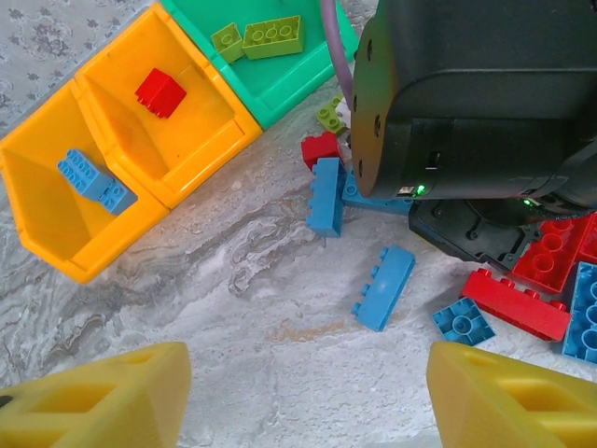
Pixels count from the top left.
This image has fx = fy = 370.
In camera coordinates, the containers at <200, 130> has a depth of 16.1 in.
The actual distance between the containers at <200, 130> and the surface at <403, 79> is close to 14.1 in.
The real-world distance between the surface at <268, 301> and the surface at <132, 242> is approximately 6.1 in.
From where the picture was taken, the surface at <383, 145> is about 4.1 in away.
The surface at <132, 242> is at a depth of 14.6 in.
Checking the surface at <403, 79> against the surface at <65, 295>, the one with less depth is the surface at <403, 79>.
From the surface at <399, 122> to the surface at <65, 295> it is 17.3 in.
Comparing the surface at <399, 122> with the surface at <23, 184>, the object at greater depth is the surface at <23, 184>.
